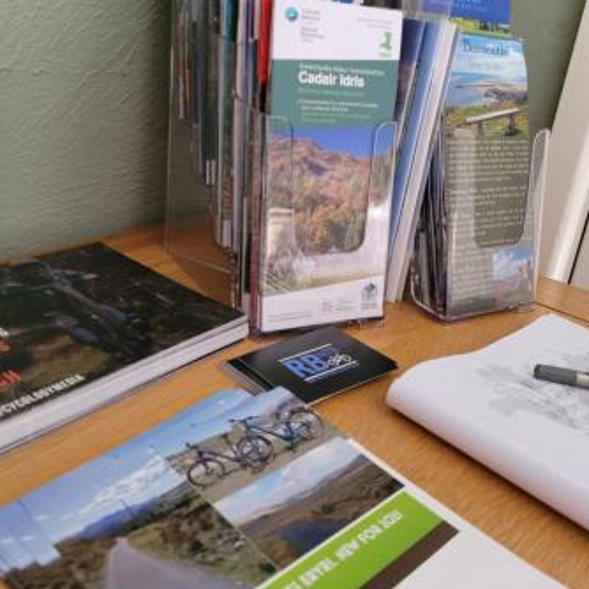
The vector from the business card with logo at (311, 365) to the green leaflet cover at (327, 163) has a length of 13.0 cm.
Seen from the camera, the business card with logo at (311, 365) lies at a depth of 55.6 cm.
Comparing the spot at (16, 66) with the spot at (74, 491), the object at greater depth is the spot at (16, 66).
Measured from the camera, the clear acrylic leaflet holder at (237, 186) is 60.7 cm away.
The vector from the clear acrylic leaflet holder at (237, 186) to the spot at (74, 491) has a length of 23.2 cm.
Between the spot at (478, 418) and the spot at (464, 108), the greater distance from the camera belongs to the spot at (464, 108).
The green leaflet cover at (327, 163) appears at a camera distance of 59.5 cm.
